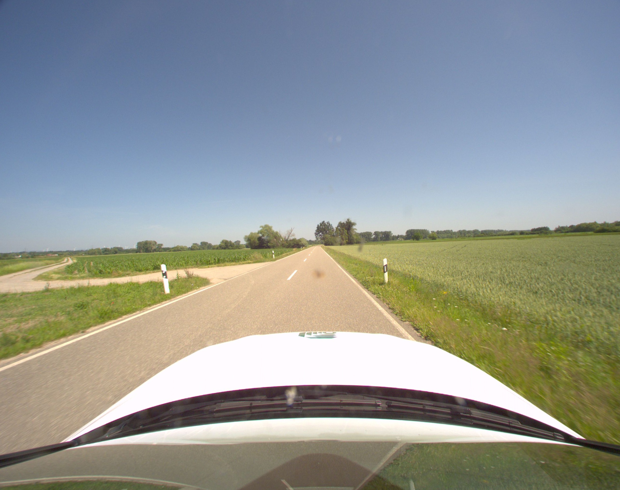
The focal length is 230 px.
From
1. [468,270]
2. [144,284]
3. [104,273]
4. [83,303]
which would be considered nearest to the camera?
[83,303]

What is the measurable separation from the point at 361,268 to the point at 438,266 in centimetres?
366

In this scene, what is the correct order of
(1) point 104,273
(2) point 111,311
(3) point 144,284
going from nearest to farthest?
(2) point 111,311 → (3) point 144,284 → (1) point 104,273

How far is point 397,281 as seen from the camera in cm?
788

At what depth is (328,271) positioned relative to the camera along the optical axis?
13.0 meters

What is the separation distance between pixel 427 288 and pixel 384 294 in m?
1.28

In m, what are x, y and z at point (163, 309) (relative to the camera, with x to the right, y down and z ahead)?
(-3.73, 1.61, 5.74)

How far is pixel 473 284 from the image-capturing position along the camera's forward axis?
684cm

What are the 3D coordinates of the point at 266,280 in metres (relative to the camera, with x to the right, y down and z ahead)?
(-2.08, 1.59, 10.09)

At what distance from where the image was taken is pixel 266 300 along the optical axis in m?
6.43

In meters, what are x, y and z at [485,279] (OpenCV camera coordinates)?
(5.65, 1.15, 7.64)

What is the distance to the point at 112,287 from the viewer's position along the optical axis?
11024 mm

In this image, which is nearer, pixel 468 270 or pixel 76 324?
pixel 76 324

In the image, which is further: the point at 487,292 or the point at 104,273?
the point at 104,273

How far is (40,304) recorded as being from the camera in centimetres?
864

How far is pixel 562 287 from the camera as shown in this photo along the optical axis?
5.70 metres

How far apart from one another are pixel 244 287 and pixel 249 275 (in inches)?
158

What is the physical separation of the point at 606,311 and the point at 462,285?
2773 millimetres

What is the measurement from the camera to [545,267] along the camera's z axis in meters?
10.0

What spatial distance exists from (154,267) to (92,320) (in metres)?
22.0

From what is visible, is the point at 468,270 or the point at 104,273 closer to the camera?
the point at 468,270

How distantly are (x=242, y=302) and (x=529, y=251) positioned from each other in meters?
25.0

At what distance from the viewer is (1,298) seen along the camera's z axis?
396 inches
